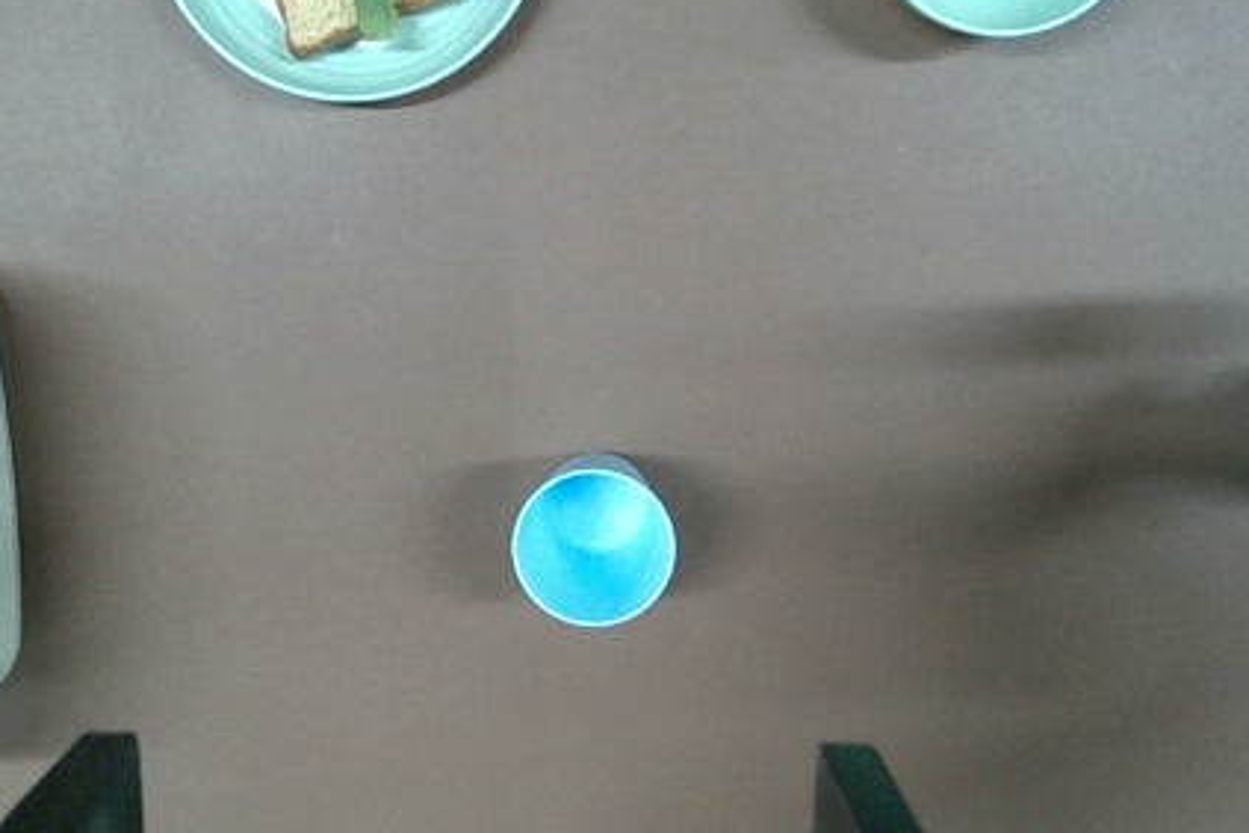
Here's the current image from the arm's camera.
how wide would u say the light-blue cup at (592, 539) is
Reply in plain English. It measures about 3.4 inches.
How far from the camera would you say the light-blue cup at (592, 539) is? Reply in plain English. I'd estimate 24.1 inches.
